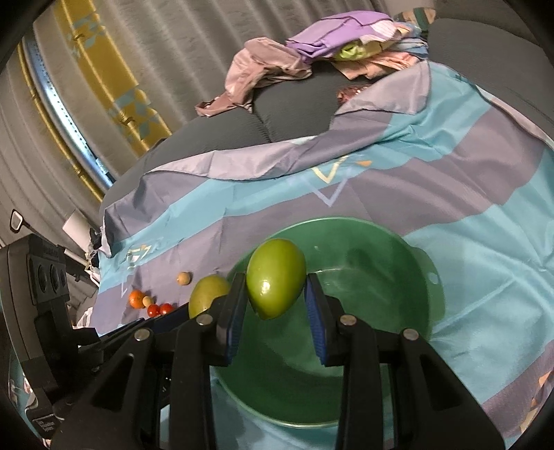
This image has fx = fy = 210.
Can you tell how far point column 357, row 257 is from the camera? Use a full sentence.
The photo places point column 357, row 257 at a depth of 0.231 metres.

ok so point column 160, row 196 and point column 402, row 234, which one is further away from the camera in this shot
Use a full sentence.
Comparing point column 402, row 234 and point column 160, row 196, the more distant object is point column 160, row 196.

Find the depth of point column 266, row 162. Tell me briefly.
The camera depth at point column 266, row 162 is 0.494 metres.

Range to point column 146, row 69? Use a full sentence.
The distance from the camera to point column 146, row 69 is 0.662 metres.

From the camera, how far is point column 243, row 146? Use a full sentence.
The distance between the lens and point column 243, row 146 is 0.560 metres.

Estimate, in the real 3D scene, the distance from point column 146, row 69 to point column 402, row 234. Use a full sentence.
In the real scene, point column 146, row 69 and point column 402, row 234 are separated by 1.182 metres, point to point.

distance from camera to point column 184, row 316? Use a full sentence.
From the look of it, point column 184, row 316 is 0.147 metres from the camera.

